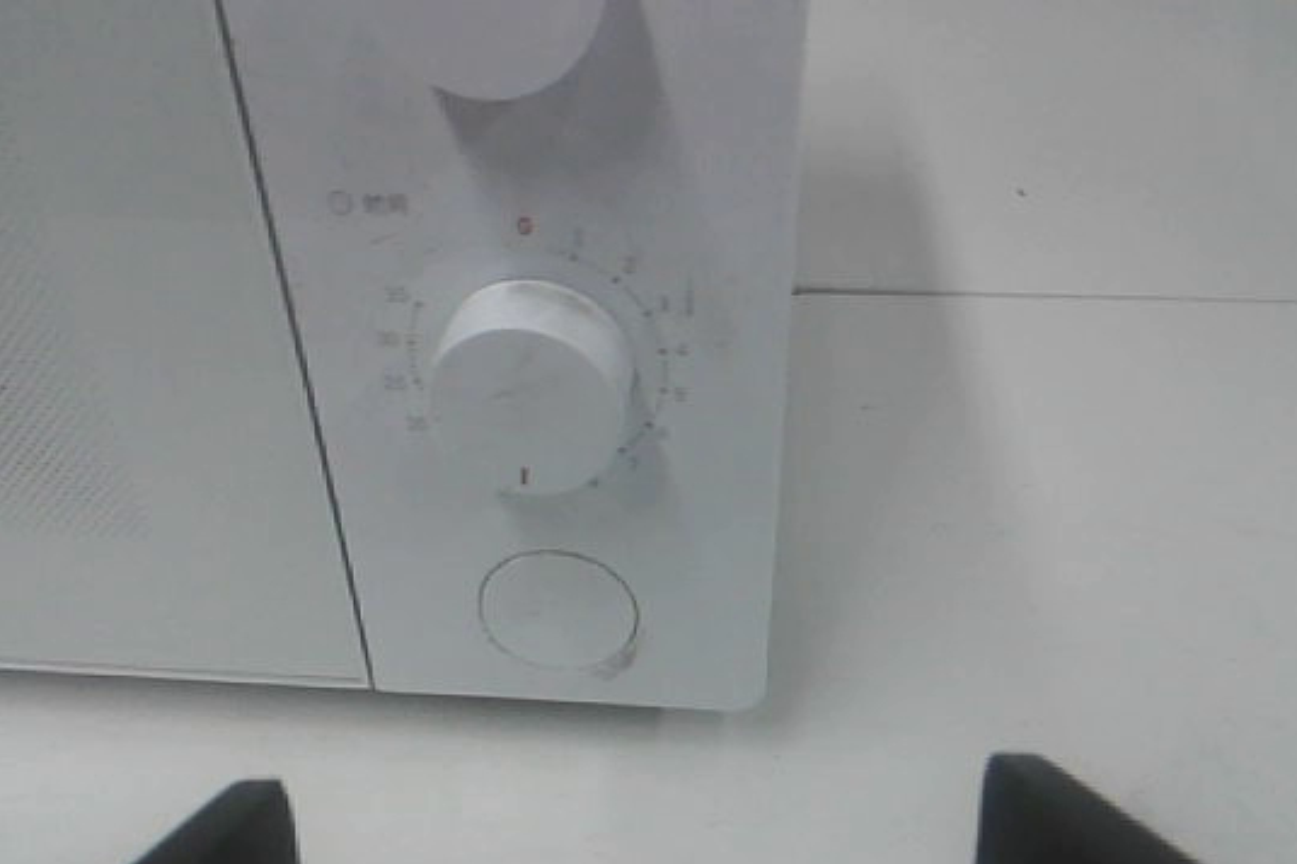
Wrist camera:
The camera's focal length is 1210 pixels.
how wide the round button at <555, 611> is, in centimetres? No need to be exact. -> 4
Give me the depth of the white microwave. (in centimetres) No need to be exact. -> 23
